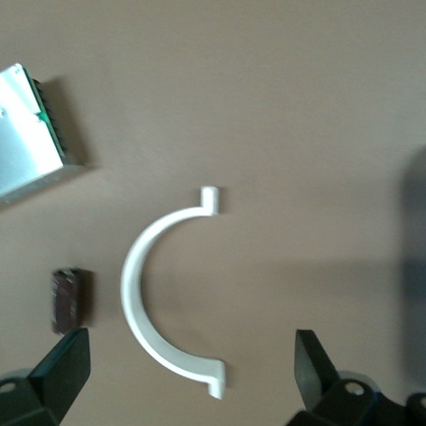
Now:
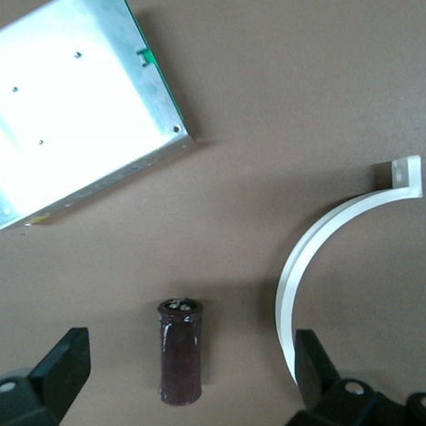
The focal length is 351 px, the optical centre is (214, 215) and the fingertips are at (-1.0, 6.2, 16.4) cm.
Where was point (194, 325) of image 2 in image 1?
[73, 285]
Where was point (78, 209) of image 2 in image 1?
[15, 204]
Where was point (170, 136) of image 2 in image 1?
[54, 166]
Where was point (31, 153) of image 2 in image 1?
out of view
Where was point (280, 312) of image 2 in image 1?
[121, 282]
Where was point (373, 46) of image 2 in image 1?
[196, 107]
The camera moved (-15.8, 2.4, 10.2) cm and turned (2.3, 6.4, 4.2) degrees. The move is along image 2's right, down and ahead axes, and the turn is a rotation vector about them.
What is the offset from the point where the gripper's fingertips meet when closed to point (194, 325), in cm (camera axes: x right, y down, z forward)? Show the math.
Match in image 1: (73, 285)
Lens distortion: small
Without the rotation = (73, 285) rotated by (-2.3, -6.4, -4.2) degrees = (30, 316)
Shift in x = 30 − 194 = -164 px
Pixels from centre = 30 − 214 = -184 px
Depth = (focal length × move right − pixels from centre × move ahead) / shift = (351 × (-15.8) − (-184) × 10.2) / (-164) = (-5545.8 − (-1876.8)) / (-164) = -3669 / (-164) = 22.4 cm
Right of the camera = (x − centre x) × depth / focal length = (194 − 214) × 22.4 / 351 = -1.3 cm
Down from the camera = (y − centre y) × depth / focal length = (325 − 215) × 22.4 / 351 = 7.0 cm
Offset = (right, down, depth) − fingertips = (-1.3, 7.0, 22.4) − (-1.0, 6.2, 16.4) = (-0.3, 0.8, 6.0) cm
If I closed now, would that point be between the fingertips? no
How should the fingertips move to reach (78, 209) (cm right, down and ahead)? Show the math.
Match in image 1: (15, 204)
Lens distortion: small
Without the rotation = (15, 204) rotated by (-2.3, -6.4, -4.2) degrees = (-40, 235)
Shift in x = -40 − 78 = -118 px
Pixels from centre = -40 − 214 = -254 px
Depth = (focal length × move right − pixels from centre × move ahead) / shift = (351 × (-15.8) − (-254) × 10.2) / (-118) = (-5545.8 − (-2590.8)) / (-118) = -2955 / (-118) = 25.0 cm
Right of the camera = (x − centre x) × depth / focal length = (78 − 214) × 25.0 / 351 = -9.7 cm
Down from the camera = (y − centre y) × depth / focal length = (209 − 215) × 25.0 / 351 = -0.4 cm
Offset = (right, down, depth) − fingertips = (-9.7, -0.4, 25.0) − (-1.0, 6.2, 16.4) = (-8.7, -6.6, 8.6) cm
If I closed now, would that point be between the fingertips? no
